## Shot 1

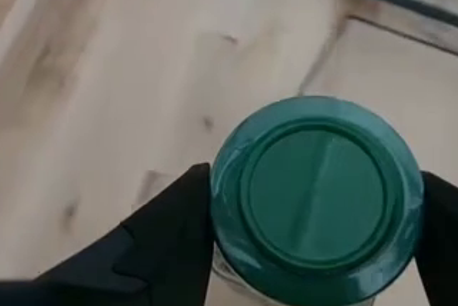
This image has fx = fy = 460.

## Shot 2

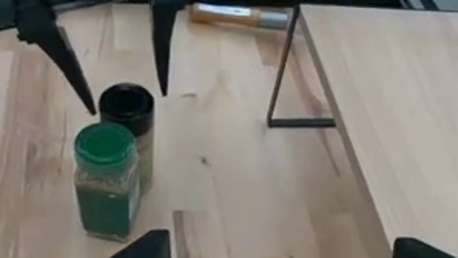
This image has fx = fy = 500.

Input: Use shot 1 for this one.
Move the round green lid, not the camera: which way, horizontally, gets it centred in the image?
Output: left
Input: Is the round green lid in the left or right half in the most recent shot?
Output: left
